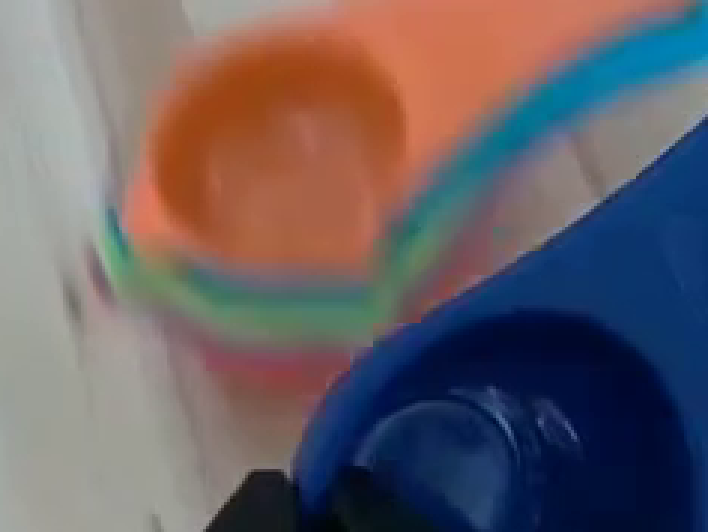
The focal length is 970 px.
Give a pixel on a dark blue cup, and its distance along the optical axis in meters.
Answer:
(536, 500), 0.117 meters

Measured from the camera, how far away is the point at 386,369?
10.8 centimetres

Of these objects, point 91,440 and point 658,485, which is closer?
point 658,485

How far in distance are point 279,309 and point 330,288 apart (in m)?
0.012

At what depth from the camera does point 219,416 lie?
0.256 metres

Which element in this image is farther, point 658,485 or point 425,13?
point 425,13

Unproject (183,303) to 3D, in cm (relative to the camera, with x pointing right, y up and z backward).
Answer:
(-3.7, -0.8, -20.4)

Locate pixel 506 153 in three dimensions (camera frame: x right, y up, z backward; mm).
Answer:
(30, 23, -208)

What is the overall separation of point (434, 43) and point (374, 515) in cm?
14.3

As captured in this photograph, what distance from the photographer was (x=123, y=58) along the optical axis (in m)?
0.307

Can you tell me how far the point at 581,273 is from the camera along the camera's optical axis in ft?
0.381

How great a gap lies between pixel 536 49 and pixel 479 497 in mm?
124

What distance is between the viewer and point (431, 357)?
0.363 feet

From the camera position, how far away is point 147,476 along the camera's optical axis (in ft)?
0.823

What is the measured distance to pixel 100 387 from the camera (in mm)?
262

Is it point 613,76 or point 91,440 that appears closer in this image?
point 613,76

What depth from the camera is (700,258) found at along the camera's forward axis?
12.4 centimetres

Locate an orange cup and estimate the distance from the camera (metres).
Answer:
(279, 150), 0.230 metres

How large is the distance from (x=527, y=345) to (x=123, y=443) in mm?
166
